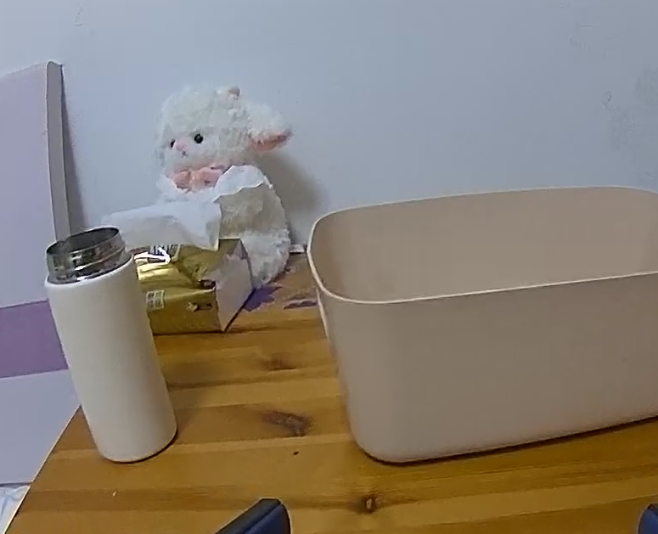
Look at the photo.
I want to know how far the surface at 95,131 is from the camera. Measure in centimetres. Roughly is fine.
75 cm.

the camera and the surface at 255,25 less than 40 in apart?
Yes.

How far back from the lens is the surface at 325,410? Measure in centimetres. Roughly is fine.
43 cm.

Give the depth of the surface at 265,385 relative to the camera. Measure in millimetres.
477 mm.

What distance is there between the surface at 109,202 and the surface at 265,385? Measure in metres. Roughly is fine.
0.42 m.

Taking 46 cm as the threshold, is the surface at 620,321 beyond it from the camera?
No.

